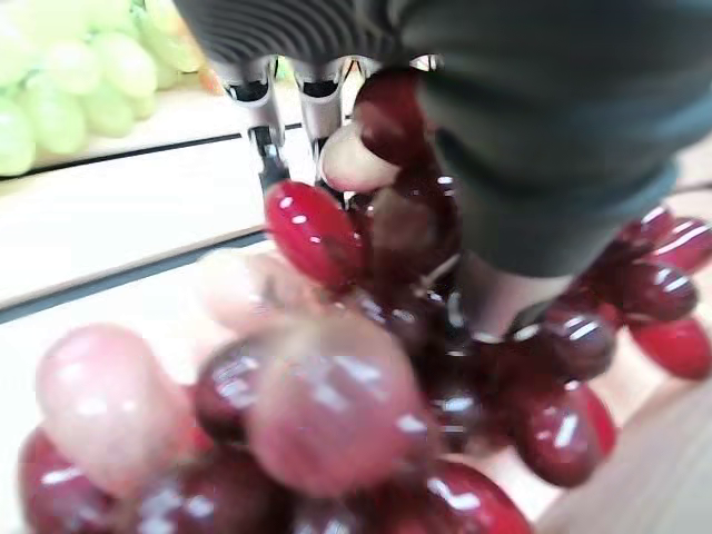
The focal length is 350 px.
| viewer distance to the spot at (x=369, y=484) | 6.9 centimeters |
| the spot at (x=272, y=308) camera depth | 10.5 centimeters |
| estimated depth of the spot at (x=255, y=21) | 7.1 centimeters |
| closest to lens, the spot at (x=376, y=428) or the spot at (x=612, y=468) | The spot at (x=376, y=428) |
